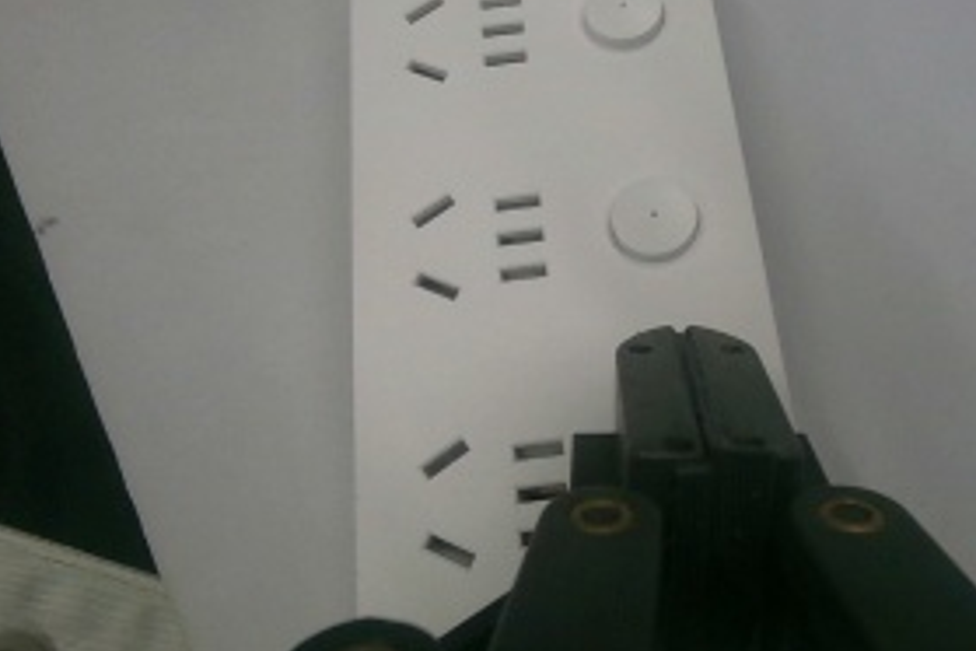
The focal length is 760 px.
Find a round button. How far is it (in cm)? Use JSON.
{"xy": [652, 218], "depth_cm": 12.5}
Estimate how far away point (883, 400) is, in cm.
14.6
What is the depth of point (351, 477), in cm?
14.6
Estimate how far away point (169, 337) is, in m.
0.157
